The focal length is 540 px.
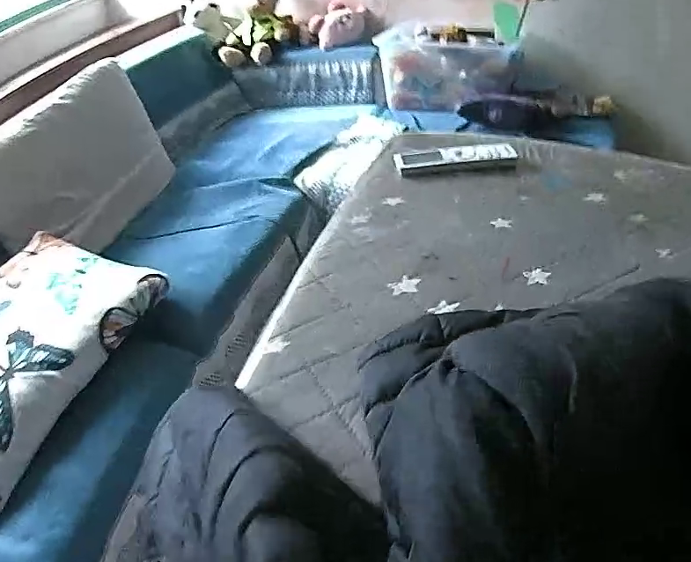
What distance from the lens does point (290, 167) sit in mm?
1653

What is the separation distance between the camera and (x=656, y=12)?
60.19 inches

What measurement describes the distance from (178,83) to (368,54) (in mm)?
742

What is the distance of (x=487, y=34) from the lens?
175.8cm

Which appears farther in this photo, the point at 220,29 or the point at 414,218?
the point at 220,29

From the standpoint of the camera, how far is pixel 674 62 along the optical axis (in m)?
1.591

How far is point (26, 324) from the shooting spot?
1.062m

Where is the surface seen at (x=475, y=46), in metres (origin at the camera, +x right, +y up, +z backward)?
(0.375, 0.797, -1.670)

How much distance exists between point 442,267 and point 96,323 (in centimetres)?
80.2

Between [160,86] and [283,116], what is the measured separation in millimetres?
512

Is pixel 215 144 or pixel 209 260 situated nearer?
pixel 209 260

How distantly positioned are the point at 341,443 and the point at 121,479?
0.707 m

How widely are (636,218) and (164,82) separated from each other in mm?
1876

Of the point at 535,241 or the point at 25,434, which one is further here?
the point at 25,434

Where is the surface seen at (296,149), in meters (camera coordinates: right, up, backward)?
(-0.176, 0.435, -1.769)

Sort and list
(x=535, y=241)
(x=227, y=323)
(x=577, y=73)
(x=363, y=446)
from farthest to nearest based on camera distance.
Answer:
(x=577, y=73)
(x=227, y=323)
(x=535, y=241)
(x=363, y=446)

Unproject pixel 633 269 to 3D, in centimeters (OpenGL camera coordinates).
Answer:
(29.9, 2.1, -52.0)

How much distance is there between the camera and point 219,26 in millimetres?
2209

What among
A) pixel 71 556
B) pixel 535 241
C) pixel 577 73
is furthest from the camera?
pixel 577 73

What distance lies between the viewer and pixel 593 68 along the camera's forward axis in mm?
1757

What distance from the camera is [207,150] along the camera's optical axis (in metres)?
1.962

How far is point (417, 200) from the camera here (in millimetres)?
681

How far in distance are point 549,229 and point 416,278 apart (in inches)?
6.93
